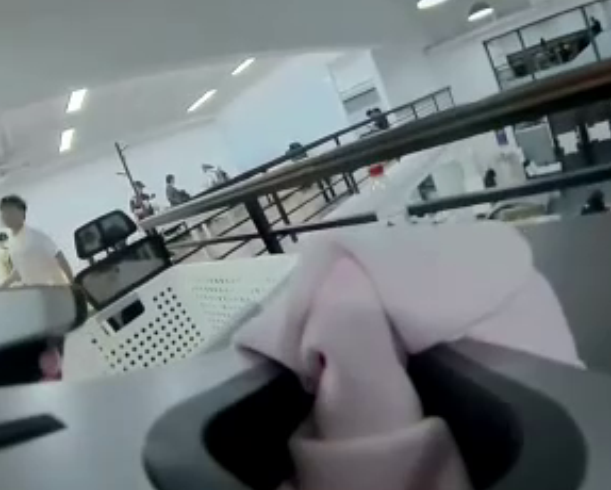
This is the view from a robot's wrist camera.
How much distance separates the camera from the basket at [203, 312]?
Around 0.593 meters.
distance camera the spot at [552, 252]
Around 0.465 meters.
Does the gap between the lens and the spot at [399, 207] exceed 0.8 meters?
No.
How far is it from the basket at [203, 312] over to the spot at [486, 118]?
Around 0.690 meters.
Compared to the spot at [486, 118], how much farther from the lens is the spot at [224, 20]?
Around 2.225 meters.
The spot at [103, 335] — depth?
Around 0.499 meters.
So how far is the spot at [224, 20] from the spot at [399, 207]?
Around 3.273 meters.
